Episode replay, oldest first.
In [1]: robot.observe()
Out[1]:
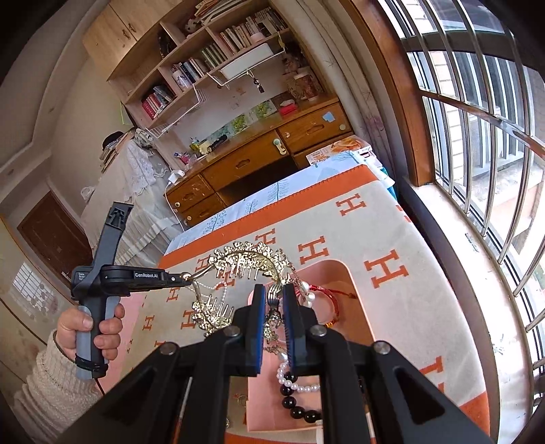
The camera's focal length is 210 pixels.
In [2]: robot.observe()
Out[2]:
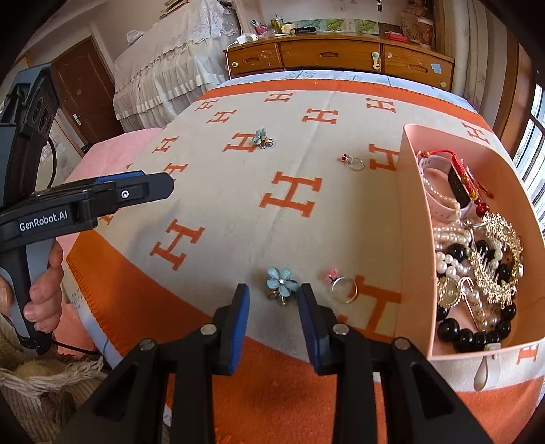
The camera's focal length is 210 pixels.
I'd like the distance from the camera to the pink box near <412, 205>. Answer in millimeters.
113mm
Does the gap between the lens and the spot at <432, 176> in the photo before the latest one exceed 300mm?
yep
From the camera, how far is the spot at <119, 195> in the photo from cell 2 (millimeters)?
99mm
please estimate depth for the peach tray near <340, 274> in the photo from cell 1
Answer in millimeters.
239mm
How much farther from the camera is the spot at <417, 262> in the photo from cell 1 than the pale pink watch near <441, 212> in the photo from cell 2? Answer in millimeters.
91mm
